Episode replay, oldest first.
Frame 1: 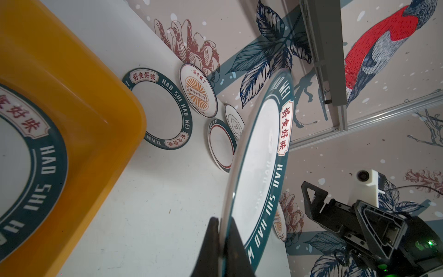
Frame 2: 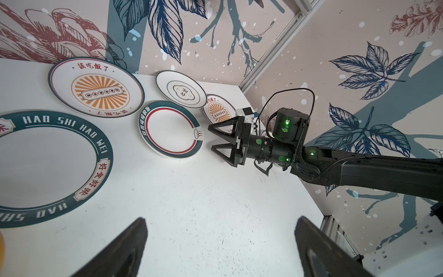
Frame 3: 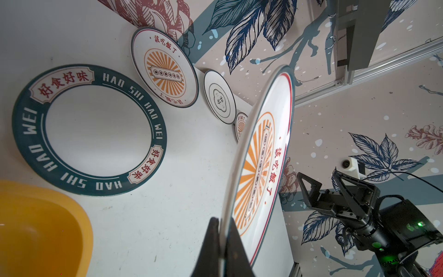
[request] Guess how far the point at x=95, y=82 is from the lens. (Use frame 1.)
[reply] 212 mm
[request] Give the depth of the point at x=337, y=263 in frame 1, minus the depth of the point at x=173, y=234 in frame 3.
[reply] 361 mm
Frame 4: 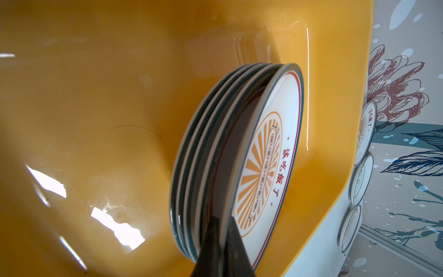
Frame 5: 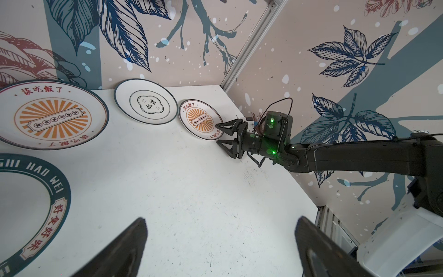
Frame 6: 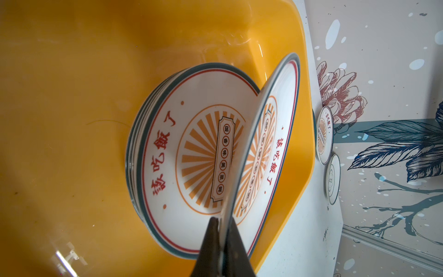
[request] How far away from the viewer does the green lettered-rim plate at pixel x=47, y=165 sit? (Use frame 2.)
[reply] 252 mm
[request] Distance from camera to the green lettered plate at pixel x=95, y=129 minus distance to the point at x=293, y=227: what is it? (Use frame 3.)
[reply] -559 mm
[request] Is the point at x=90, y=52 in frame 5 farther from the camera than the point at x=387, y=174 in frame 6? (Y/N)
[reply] N
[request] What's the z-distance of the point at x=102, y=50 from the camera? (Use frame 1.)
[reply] 290 mm
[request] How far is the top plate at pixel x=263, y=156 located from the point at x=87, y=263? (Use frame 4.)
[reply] 166 mm
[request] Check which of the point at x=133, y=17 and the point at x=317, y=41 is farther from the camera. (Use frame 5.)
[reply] the point at x=317, y=41
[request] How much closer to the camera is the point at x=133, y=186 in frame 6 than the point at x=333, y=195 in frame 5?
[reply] 551 mm
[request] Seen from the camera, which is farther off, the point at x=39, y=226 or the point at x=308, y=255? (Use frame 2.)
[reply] the point at x=39, y=226
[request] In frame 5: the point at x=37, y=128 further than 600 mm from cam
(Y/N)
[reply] N
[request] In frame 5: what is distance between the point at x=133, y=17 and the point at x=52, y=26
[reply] 156 mm
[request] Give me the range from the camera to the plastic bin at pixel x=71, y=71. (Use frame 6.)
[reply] 113 mm
